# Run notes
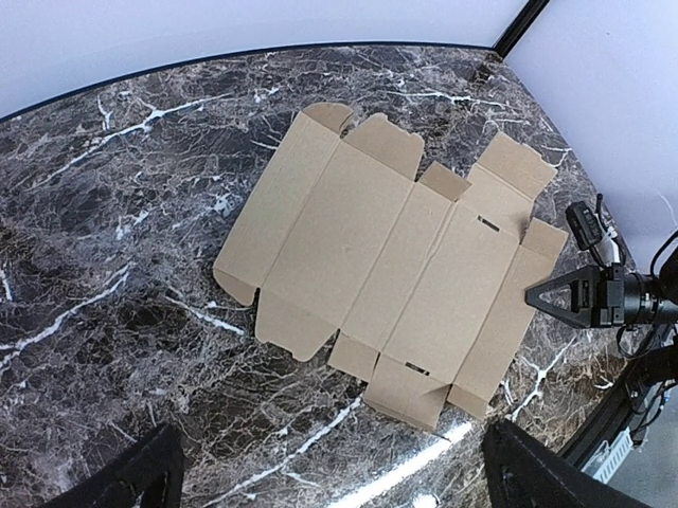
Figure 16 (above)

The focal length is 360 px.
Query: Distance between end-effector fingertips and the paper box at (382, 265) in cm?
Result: ~26.2 centimetres
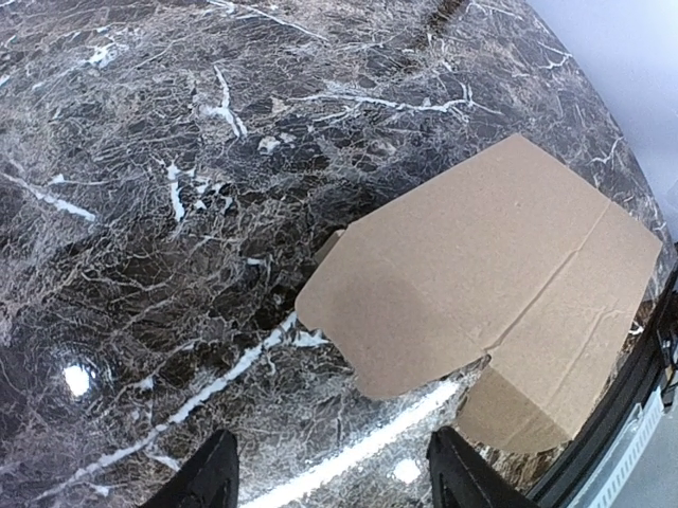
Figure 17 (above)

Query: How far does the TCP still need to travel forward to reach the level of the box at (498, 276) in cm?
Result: ~7.9 centimetres
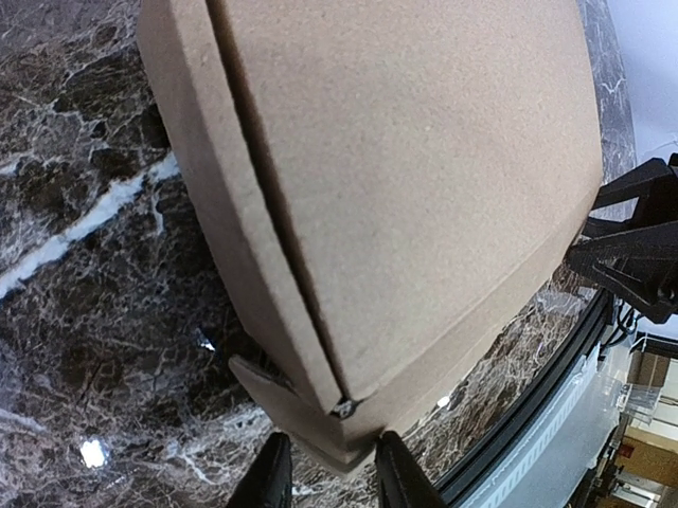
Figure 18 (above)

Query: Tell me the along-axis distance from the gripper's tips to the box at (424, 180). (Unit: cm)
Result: ~1.1 centimetres
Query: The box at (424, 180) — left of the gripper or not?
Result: no
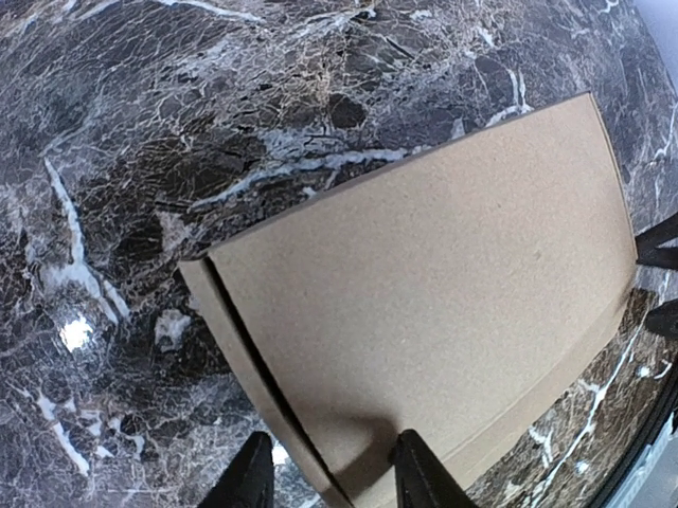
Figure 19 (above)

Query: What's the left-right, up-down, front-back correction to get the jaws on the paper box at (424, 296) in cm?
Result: 2.3 centimetres right, 3.8 centimetres up, 1.9 centimetres forward
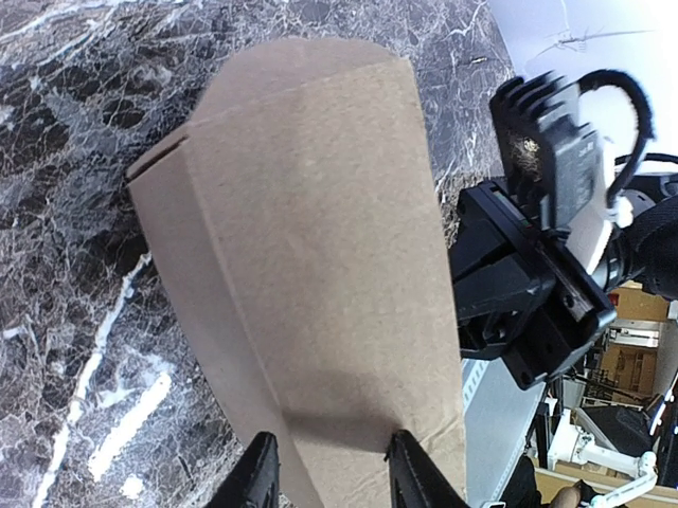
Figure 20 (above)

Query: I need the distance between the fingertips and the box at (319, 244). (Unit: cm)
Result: ~5.9 centimetres
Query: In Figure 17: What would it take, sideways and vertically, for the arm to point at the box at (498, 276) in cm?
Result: 7.6 centimetres right, 1.4 centimetres up
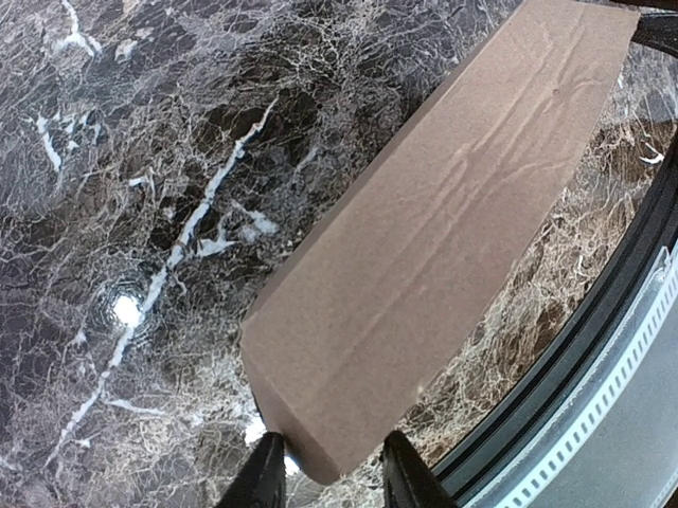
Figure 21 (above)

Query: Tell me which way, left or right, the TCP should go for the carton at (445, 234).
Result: right
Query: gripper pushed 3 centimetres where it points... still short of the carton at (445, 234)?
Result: no
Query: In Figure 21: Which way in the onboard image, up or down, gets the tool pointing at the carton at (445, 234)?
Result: up
